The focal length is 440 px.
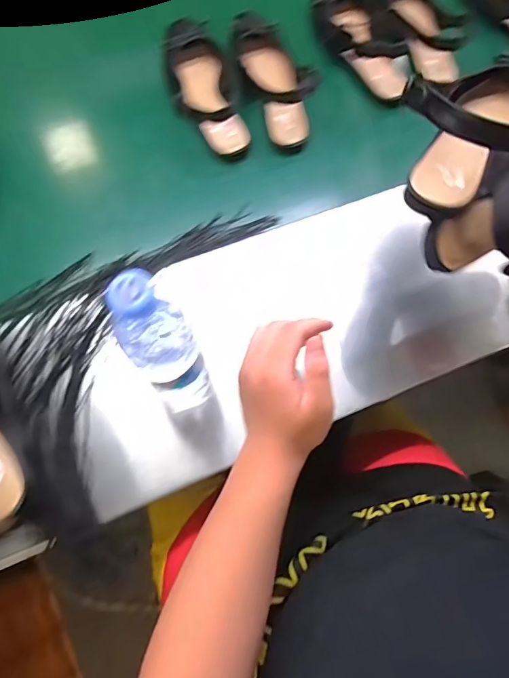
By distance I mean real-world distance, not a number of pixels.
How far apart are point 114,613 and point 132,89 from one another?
1.58 meters

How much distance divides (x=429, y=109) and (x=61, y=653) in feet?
4.17

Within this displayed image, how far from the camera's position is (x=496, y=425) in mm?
1299

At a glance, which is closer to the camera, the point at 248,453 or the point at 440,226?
the point at 440,226

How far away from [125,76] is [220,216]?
46.89 inches

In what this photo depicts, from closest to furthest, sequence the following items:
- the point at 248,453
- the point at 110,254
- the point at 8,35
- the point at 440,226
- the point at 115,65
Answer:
the point at 440,226
the point at 248,453
the point at 110,254
the point at 8,35
the point at 115,65

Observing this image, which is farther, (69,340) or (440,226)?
(69,340)

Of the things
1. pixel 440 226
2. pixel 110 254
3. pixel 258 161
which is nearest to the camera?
pixel 440 226

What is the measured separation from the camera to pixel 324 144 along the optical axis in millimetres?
624

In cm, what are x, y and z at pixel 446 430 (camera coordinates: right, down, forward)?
(59.8, 28.6, 136.3)

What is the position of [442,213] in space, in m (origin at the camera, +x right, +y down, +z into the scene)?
(0.154, -0.103, 0.360)

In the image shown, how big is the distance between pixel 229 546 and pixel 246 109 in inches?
22.08

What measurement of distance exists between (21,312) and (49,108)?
3.924 ft

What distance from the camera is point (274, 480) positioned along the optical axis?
400mm

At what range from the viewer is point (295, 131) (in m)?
0.62

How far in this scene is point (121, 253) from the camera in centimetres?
55.8

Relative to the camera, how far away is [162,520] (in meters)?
0.58

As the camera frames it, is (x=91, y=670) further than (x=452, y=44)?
Yes

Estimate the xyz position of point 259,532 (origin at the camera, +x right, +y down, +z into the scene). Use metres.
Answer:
(0.005, 0.177, 0.400)

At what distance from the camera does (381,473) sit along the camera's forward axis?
1.837 ft

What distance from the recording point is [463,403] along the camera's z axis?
1.35m

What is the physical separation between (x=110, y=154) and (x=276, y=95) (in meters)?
1.11

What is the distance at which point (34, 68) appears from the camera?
1.33 meters
